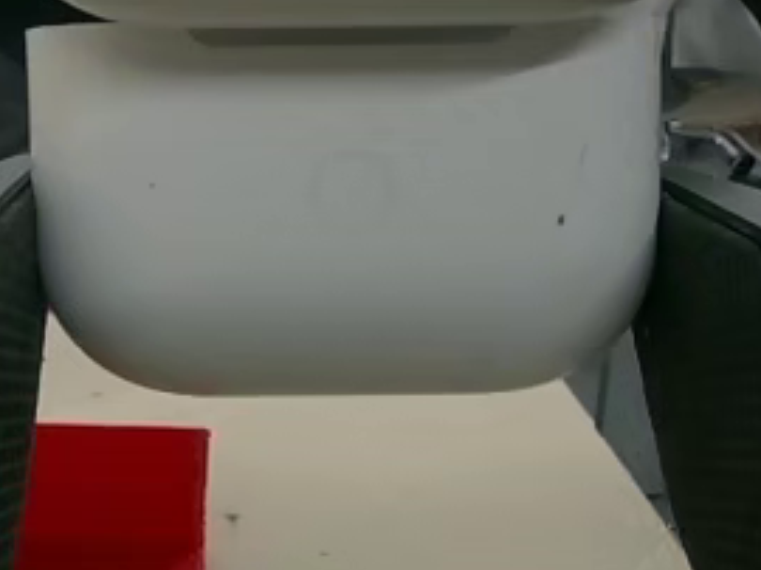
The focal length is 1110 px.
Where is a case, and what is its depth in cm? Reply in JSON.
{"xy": [348, 122], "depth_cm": 8.3}
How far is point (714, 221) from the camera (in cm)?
8.0
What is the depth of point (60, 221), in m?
0.09
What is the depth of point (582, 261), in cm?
8.2
